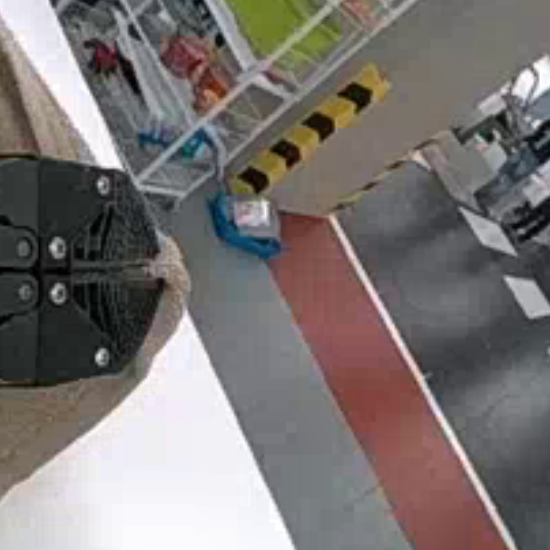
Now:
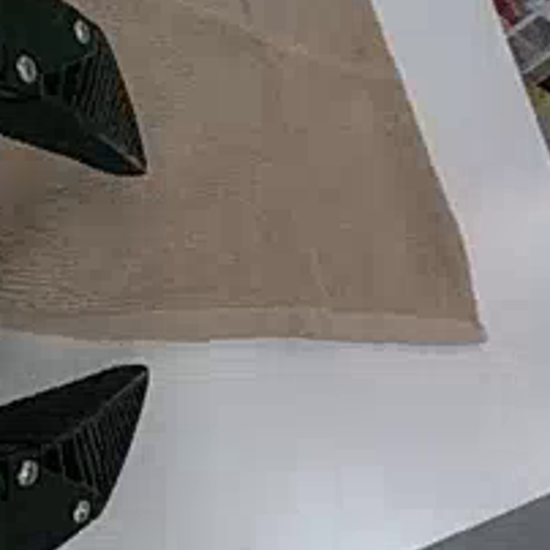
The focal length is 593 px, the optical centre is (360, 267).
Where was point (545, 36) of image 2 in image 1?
[264, 104]
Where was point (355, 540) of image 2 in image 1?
out of view
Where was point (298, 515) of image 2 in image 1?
out of view
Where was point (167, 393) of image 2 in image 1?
out of view
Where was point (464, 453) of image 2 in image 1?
out of view
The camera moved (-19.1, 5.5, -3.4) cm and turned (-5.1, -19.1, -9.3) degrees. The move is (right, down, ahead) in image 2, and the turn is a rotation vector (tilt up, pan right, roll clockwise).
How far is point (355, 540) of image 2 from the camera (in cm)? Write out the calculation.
In image 1: out of view, so can't triangulate
Depth ≈ 28.5 cm
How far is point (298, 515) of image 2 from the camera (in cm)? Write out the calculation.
In image 1: out of view, so can't triangulate
Depth ≈ 27.0 cm
